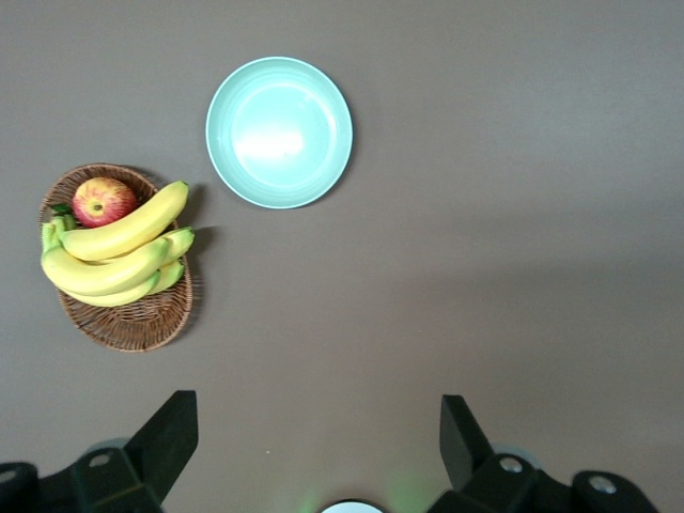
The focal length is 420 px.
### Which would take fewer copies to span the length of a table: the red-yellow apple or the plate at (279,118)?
The plate.

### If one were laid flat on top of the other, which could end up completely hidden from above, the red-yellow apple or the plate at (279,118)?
The red-yellow apple.

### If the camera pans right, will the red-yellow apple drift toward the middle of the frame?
No.

